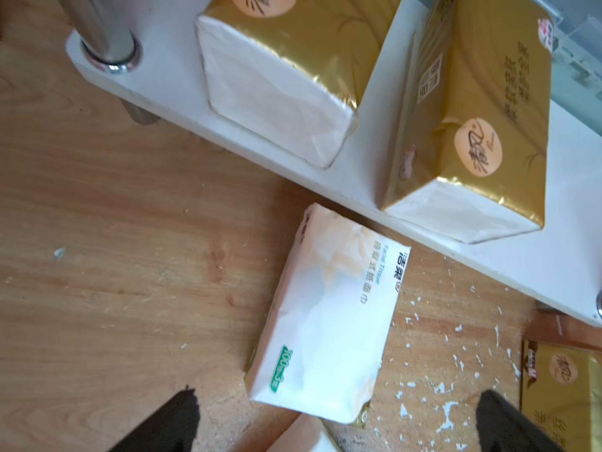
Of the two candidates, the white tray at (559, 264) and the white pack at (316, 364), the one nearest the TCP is the white pack.
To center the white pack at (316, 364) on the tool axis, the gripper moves 1.1 cm left and 6.8 cm down.
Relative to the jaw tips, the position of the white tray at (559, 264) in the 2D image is higher.
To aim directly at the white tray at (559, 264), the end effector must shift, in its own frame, down.
